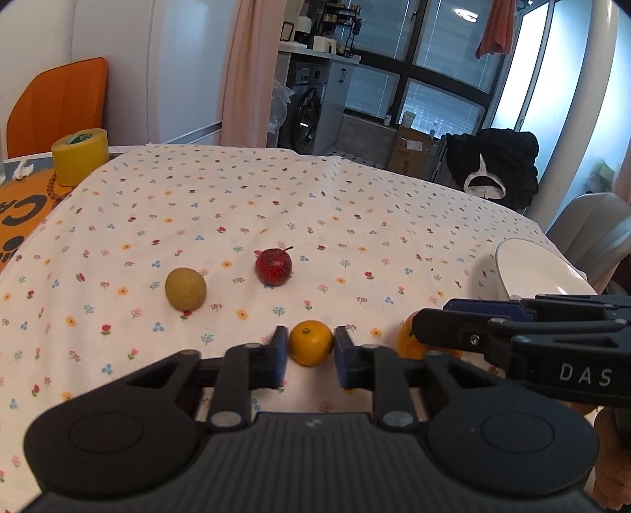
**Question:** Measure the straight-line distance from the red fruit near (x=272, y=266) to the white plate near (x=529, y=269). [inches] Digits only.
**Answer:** 10.6

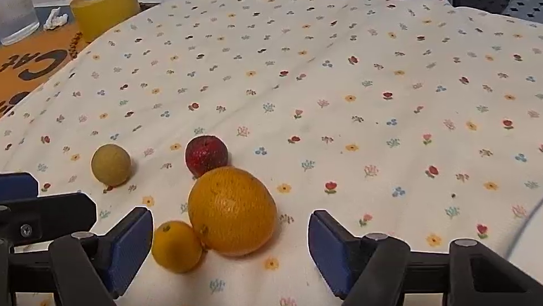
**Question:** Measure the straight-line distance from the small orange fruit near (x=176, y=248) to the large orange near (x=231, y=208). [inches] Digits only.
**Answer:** 1.4

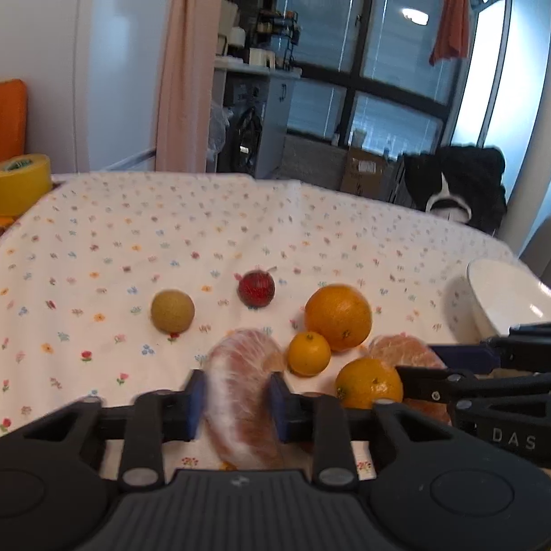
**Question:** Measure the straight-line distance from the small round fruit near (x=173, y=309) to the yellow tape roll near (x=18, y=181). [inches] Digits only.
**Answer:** 10.1

